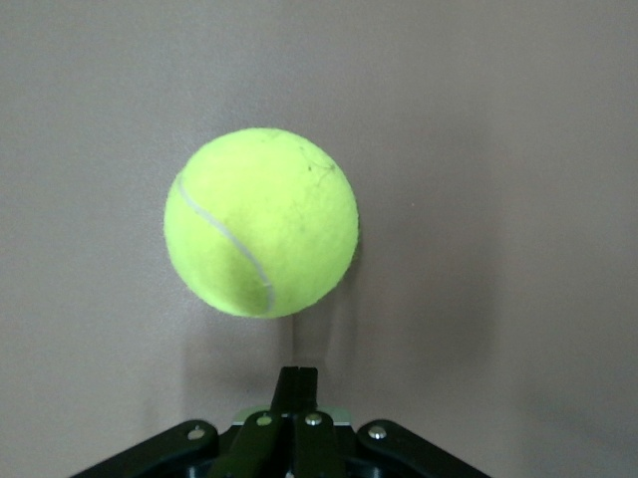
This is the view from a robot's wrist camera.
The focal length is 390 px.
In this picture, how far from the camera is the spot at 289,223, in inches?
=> 4.5 in
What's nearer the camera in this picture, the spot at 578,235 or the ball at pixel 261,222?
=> The ball at pixel 261,222
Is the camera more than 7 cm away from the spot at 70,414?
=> Yes
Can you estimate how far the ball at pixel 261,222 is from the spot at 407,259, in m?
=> 0.079 m
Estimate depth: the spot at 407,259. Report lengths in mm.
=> 168 mm
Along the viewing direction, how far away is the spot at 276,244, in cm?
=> 11.4 cm
